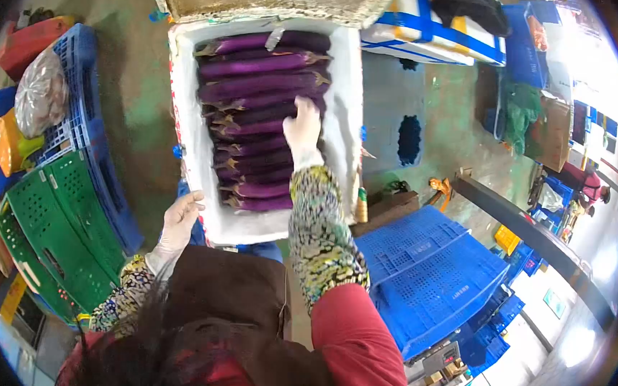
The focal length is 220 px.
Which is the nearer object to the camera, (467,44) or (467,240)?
(467,44)

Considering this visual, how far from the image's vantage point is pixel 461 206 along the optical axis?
1.540 meters

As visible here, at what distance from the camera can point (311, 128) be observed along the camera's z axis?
452 millimetres

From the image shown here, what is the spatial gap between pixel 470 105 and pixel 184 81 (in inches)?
69.93

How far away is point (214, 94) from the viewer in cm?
52.0

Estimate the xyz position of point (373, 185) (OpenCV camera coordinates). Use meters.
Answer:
(0.361, -0.043, 1.197)

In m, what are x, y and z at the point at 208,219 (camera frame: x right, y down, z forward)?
(-0.275, 0.075, 0.561)

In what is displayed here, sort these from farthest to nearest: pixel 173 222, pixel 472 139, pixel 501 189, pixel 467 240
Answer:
1. pixel 501 189
2. pixel 472 139
3. pixel 467 240
4. pixel 173 222

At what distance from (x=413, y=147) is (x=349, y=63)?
27.07 inches

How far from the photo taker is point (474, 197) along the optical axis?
1.176 meters

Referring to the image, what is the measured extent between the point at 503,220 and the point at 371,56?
49.38 inches

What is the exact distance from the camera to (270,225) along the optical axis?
0.674 metres

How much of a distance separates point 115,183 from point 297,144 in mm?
905

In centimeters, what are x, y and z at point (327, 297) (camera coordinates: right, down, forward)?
(2.7, 14.8, 28.8)

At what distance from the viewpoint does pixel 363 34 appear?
1.595 feet

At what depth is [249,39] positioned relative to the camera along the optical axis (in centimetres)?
45.9

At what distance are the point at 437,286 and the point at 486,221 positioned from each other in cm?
211.1

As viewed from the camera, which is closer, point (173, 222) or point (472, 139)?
point (173, 222)

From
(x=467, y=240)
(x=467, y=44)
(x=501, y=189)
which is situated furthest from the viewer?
(x=501, y=189)

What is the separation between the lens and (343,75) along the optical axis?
50.2 cm

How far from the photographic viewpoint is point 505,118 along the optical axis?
3.859ft

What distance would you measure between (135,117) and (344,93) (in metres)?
0.914
